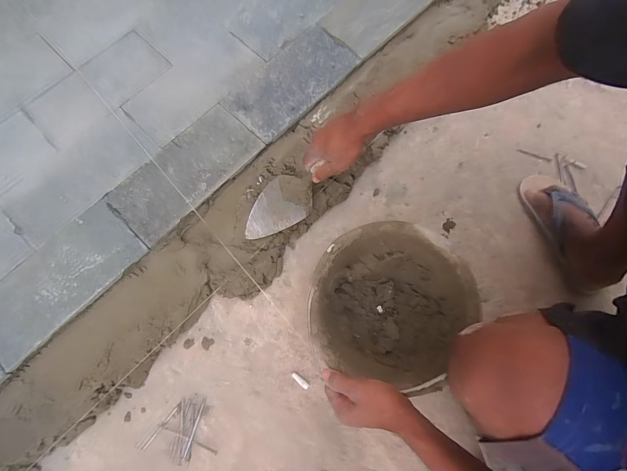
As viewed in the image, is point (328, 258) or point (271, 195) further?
point (271, 195)

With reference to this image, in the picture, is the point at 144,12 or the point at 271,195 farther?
the point at 144,12

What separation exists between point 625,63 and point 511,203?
0.467 m

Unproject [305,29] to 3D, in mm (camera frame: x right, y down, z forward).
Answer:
(-18, -478, 739)

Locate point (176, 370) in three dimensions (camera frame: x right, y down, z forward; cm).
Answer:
(-26.0, 25.5, 60.2)

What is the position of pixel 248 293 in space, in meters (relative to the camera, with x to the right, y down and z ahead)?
(-0.126, 0.112, 0.618)

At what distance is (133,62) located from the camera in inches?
28.22

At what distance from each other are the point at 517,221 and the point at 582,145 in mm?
262

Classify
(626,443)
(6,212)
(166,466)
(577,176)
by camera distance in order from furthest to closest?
(577,176) → (6,212) → (166,466) → (626,443)

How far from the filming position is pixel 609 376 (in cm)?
22.5

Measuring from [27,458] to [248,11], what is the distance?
3.237 feet

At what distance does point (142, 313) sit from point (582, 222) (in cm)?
85.6

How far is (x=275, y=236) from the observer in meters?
0.619

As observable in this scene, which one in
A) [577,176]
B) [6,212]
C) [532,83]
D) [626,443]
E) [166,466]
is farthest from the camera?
[577,176]

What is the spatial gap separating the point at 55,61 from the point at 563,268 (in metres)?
1.180

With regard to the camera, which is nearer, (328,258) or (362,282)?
(328,258)

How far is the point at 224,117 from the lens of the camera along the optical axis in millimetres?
677

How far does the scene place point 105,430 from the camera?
0.574 meters

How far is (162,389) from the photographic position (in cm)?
59.5

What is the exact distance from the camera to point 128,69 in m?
0.713

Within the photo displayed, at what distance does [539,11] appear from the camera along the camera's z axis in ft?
1.052

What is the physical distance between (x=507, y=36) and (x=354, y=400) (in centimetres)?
46.6

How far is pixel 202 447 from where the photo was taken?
0.564 meters
